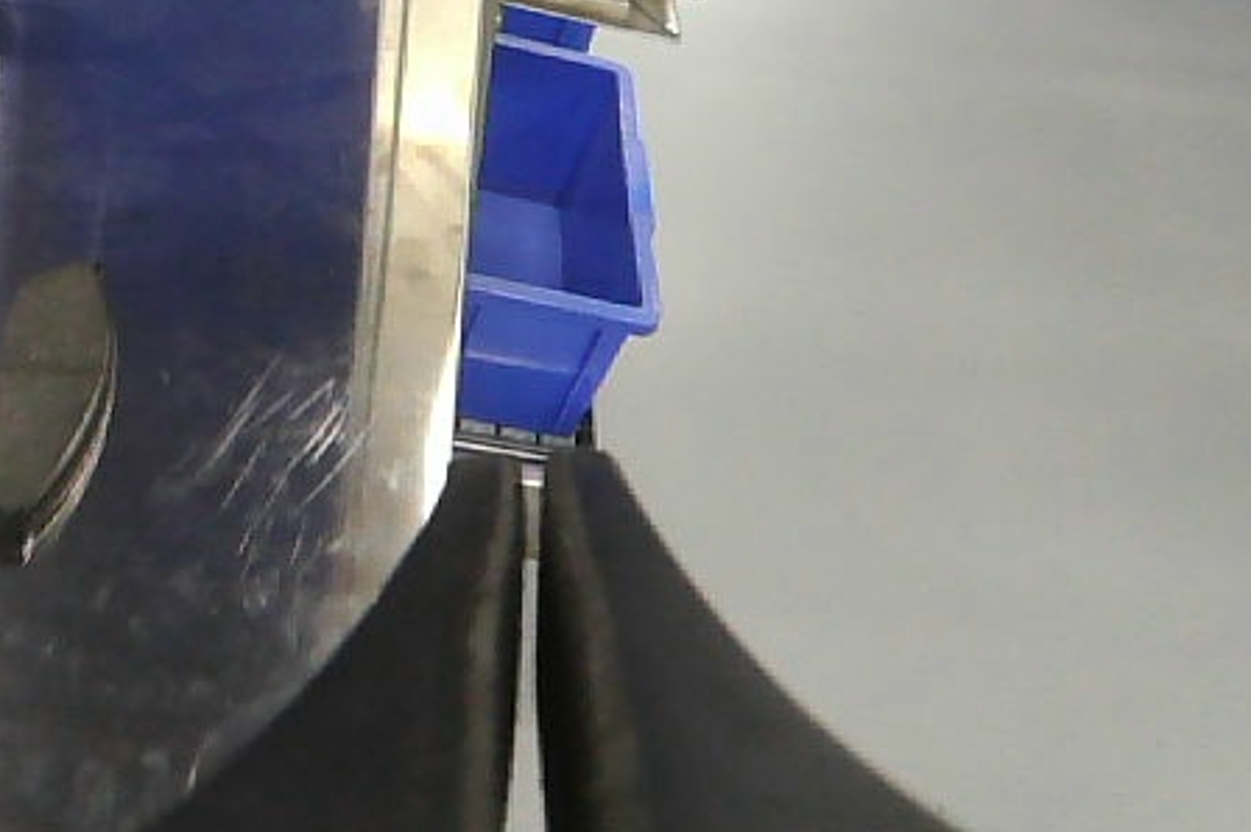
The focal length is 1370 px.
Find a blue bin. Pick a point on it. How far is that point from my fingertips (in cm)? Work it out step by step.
Where the fingertips would meet: at (530, 556), depth ≈ 12.0 cm
Blue bin: at (559, 297), depth ≈ 107.2 cm
Forward = object depth − fingertip depth = 107.2 − 12.0 = 95.2 cm
Right of the fingertips ≈ 2.4 cm
Down from the fingertips ≈ 3.6 cm
Total distance = √(forward² + right² + down²) = √(95.2² + 2.4² + 3.6²) = 95.3 cm
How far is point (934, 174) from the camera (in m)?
1.898
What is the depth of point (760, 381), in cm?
157.0
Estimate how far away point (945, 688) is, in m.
1.305
